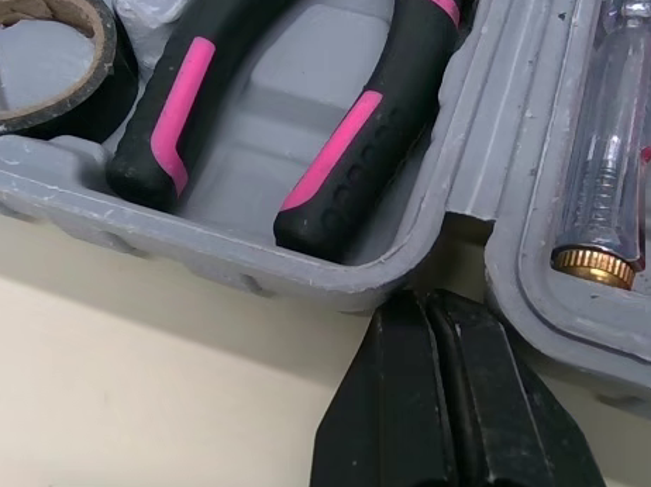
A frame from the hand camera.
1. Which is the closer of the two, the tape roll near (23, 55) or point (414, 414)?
Point (414, 414).
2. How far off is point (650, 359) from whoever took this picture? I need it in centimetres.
7.2 centimetres.
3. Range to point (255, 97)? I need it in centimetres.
11.4 centimetres.
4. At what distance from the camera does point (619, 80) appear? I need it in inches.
4.1 inches.
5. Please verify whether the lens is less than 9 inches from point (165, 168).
Yes.
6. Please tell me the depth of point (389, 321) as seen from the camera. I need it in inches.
3.3 inches.
